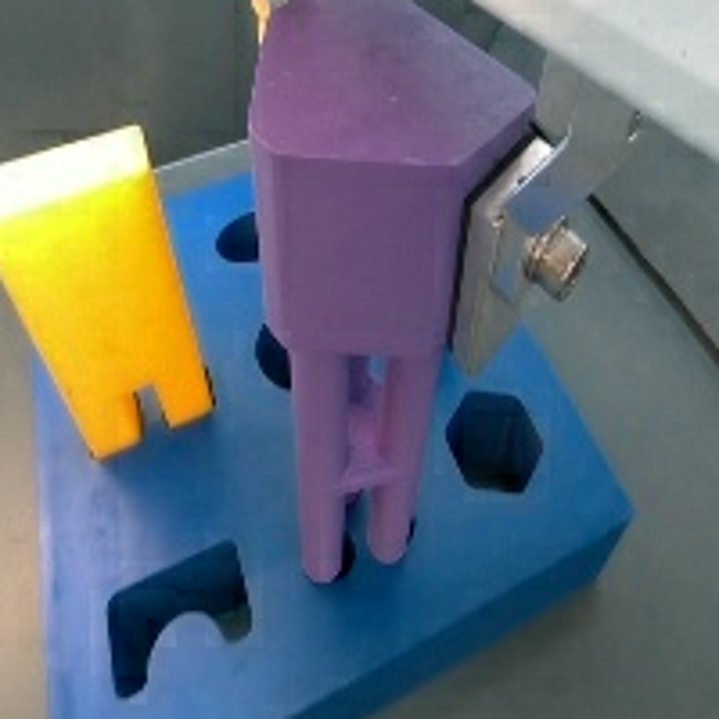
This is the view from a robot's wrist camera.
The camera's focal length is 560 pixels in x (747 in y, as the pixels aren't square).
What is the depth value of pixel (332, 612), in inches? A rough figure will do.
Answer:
About 8 in from the camera.
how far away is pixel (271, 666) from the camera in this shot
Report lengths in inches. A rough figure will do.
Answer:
8 in from the camera.
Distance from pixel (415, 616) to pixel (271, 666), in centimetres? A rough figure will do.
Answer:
About 5 cm apart.
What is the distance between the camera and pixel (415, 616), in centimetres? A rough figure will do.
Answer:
It's roughly 21 cm from the lens.
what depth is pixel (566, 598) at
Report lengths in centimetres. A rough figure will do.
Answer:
It's roughly 26 cm from the lens.
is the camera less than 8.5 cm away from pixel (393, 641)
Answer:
No
